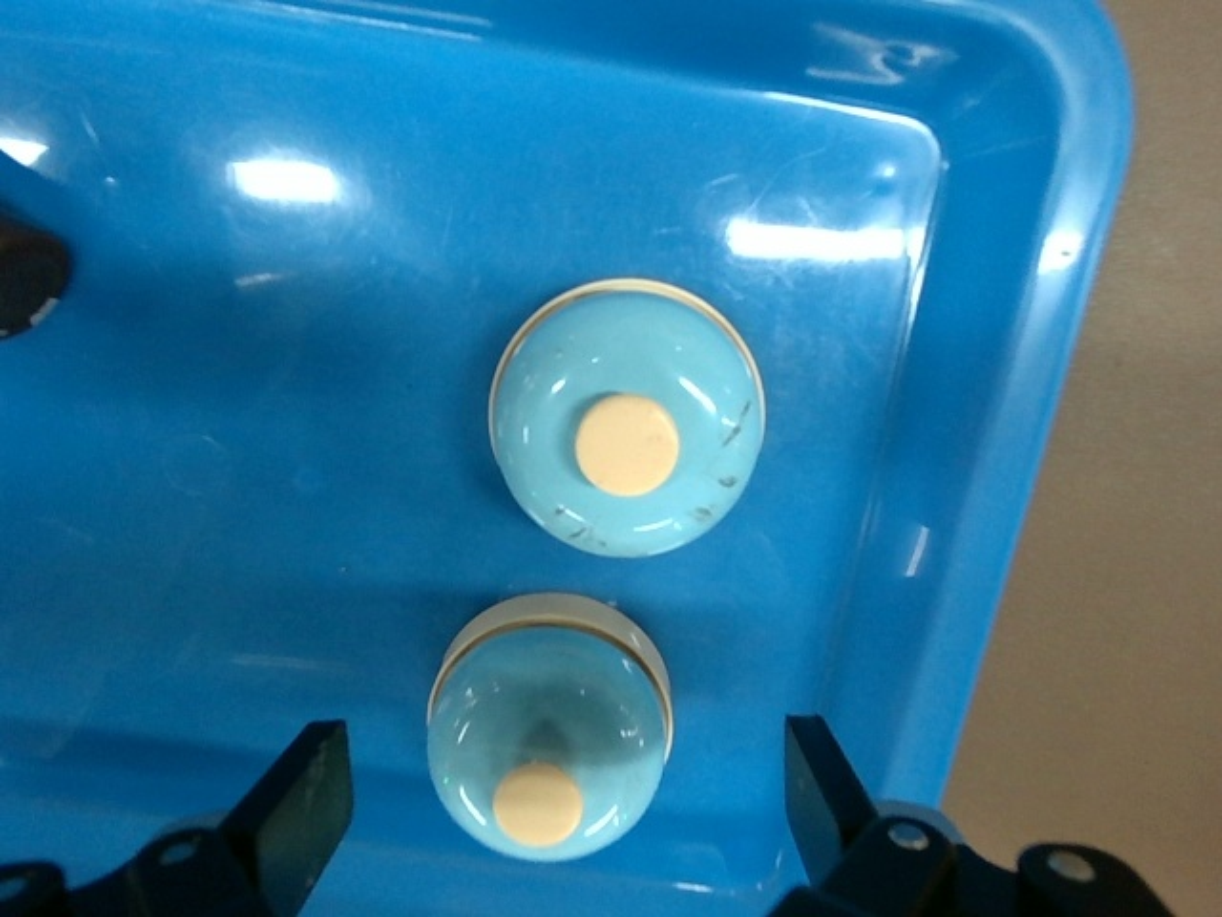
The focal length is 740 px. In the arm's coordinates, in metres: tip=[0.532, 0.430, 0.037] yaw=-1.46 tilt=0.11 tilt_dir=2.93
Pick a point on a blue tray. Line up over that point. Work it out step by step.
Blue tray: at (316, 205)
Spot straight below the gripper: (568, 721)
Offset right in the image ≈ -0.060 m
Offset up in the image ≈ 0.116 m
Image right, in the arm's axes = (cos(yaw), sin(yaw)) = (cos(-1.46), sin(-1.46)) = (0.111, -0.994)
Image up, in the arm's axes = (-sin(yaw), cos(yaw)) = (0.994, 0.111)
Move = offset right × image right + offset up × image up = -0.060 × (0.111, -0.994) + 0.116 × (0.994, 0.111) = (0.109, 0.073) m
Goal = tip + move = (0.532, 0.430) + (0.109, 0.073) = (0.641, 0.503) m
Length of the move = √(0.109² + 0.073²) = 0.131 m
Lined up before the move (within 0.02 m)? 0.131 ≥ 0.02, so no
